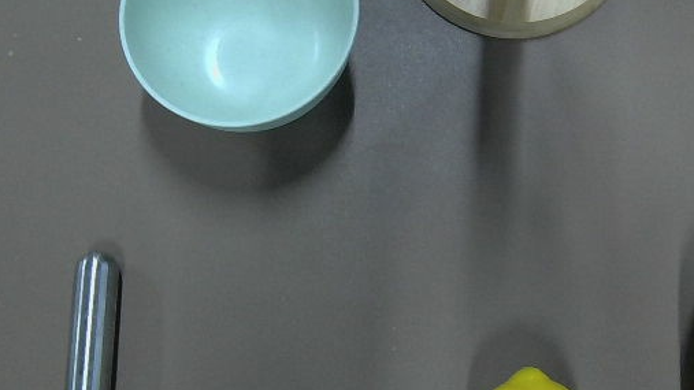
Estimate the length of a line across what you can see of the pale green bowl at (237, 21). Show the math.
True span ≈ 13.3 cm
Edges: (119, 26), (356, 26)
Span in the image = 356 - 119 = 237 px
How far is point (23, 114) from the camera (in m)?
0.41
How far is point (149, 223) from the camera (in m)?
0.40
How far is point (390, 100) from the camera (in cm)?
40.0
